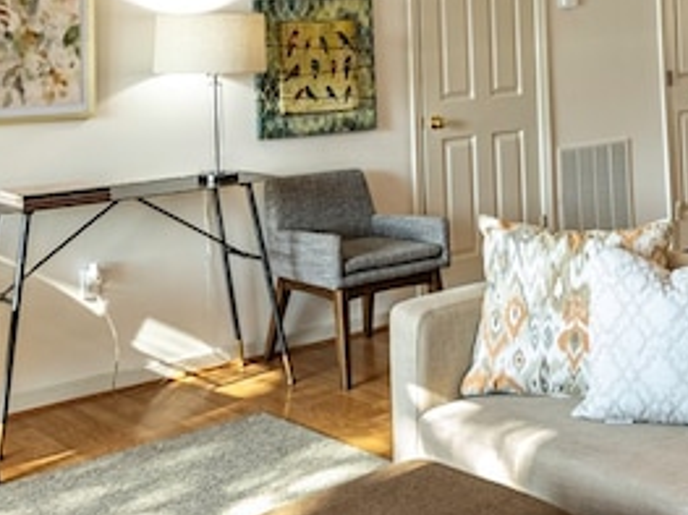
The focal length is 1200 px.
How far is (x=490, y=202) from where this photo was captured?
6.20 m

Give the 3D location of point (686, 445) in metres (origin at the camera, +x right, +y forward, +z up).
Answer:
(0.75, 2.57, -0.41)

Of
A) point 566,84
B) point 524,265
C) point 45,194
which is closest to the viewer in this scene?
point 524,265

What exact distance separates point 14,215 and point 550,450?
110 inches

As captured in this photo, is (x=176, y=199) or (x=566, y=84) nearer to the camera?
(x=176, y=199)

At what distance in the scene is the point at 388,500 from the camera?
88.0 inches

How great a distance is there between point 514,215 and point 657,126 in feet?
4.06

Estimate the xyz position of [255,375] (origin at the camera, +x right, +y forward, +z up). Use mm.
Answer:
(-372, 5104, -499)

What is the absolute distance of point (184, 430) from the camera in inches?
173

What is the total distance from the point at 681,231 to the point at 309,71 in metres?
2.72

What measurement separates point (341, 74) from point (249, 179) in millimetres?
880

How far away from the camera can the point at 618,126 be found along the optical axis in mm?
6739

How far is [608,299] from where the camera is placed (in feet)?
9.24

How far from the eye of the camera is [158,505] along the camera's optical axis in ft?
11.9

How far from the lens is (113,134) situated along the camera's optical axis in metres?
4.96

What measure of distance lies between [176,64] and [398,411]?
6.97 feet

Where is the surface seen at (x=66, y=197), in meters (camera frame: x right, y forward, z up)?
(-0.99, 4.39, 0.21)

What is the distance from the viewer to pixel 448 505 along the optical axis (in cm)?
219

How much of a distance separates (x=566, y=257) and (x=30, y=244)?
2.50m

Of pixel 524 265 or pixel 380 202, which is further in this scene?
pixel 380 202

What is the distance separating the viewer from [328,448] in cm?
406

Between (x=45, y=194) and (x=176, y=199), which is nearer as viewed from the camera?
(x=45, y=194)

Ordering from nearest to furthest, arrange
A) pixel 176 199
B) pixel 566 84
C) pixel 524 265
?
pixel 524 265 → pixel 176 199 → pixel 566 84
